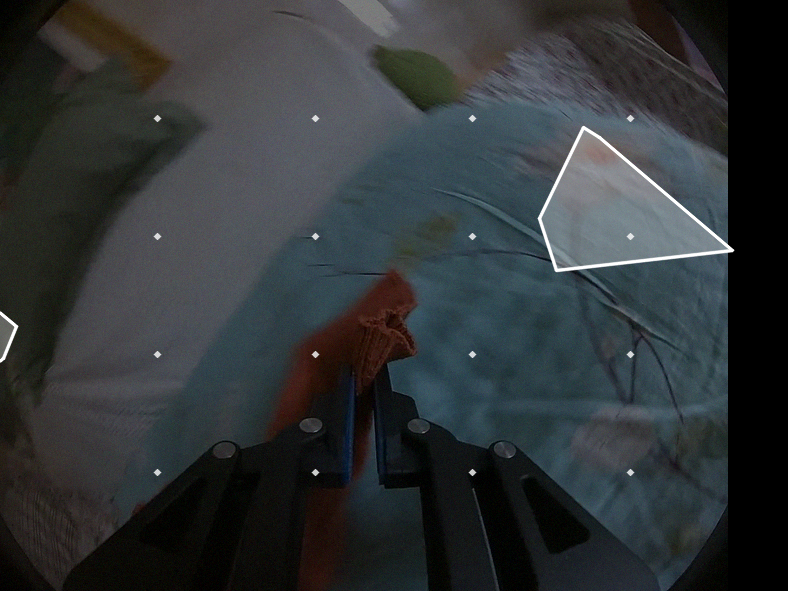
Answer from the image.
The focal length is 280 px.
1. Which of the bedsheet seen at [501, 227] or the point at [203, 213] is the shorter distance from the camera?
the bedsheet seen at [501, 227]
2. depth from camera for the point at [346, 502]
0.114 metres
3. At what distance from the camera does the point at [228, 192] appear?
0.325 metres
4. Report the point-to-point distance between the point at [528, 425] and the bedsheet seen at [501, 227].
0.119 metres
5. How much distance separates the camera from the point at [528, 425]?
0.099 metres
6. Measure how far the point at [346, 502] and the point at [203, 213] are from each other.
0.367 metres
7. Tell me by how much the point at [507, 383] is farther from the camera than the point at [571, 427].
0.031 metres
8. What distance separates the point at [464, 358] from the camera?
0.137 metres
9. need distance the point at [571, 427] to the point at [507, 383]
0.039 metres
